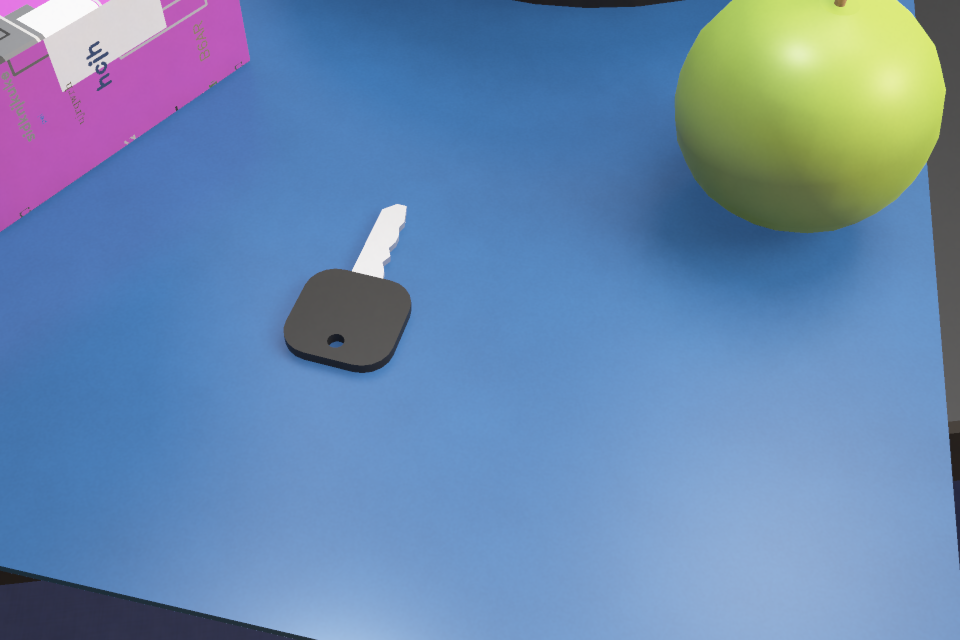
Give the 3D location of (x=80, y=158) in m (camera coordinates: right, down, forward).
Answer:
(-0.105, -0.042, 0.267)

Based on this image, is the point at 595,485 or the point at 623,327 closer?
the point at 595,485

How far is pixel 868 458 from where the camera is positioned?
8.72 inches

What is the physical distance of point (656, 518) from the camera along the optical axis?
21.1cm

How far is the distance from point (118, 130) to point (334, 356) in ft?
0.32

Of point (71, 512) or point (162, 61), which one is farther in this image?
point (162, 61)

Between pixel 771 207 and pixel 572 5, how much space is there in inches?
4.71

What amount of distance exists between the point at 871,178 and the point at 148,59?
0.18 metres

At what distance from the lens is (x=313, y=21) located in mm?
317

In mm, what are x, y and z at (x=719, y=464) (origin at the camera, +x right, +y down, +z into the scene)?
(52, 31, 220)

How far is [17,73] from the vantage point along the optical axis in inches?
9.39

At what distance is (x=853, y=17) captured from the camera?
0.740 feet

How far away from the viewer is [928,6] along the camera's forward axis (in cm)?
33.5

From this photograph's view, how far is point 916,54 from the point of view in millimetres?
226

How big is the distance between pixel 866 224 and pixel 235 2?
18.3 cm

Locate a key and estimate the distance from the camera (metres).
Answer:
(353, 307), 0.241 metres

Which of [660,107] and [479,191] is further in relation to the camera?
[660,107]

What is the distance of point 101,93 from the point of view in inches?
10.32
